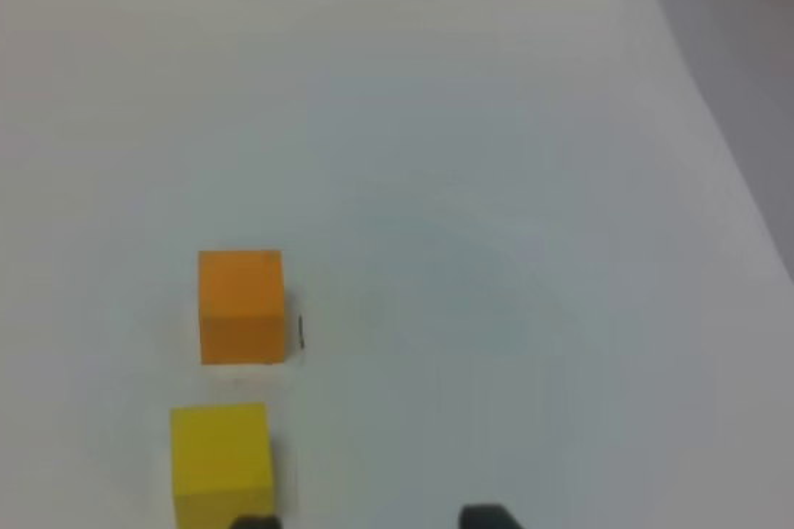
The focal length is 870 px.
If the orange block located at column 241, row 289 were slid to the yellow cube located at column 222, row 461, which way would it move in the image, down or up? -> down
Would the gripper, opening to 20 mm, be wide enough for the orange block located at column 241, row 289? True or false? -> false
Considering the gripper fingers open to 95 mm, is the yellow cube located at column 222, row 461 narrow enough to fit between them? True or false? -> true
